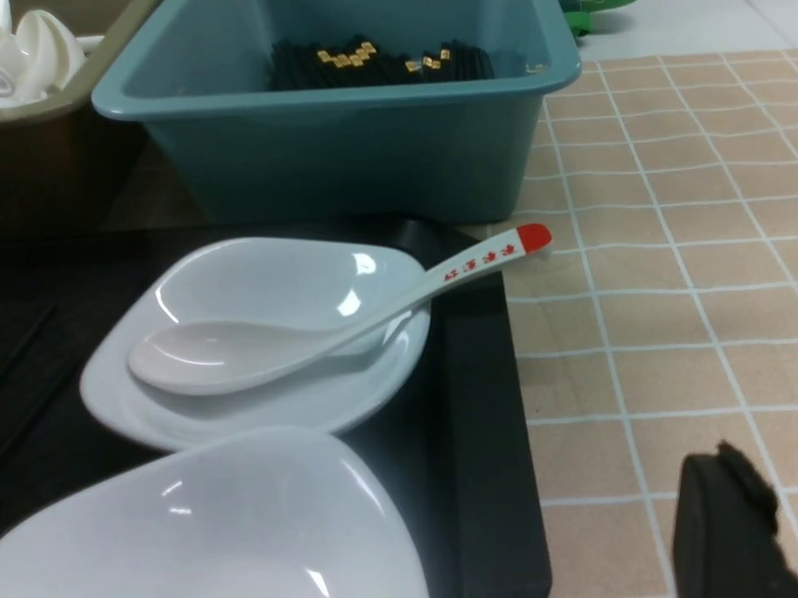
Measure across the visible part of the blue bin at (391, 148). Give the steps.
Real size ≈ 19.6 cm
Edges: (96, 109), (540, 109)
Size in the image = 540 - 96 = 444 px
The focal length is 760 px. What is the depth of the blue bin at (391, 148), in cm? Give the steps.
Depth = focal length * real size / size in the image = 760 * 19.6 / 444 = 33.5 cm
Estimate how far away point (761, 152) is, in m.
0.465
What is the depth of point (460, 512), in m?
0.229
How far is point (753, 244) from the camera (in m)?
0.392
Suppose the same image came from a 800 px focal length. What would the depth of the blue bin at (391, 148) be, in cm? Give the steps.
Depth = focal length * real size / size in the image = 800 * 19.6 / 444 = 35.3 cm
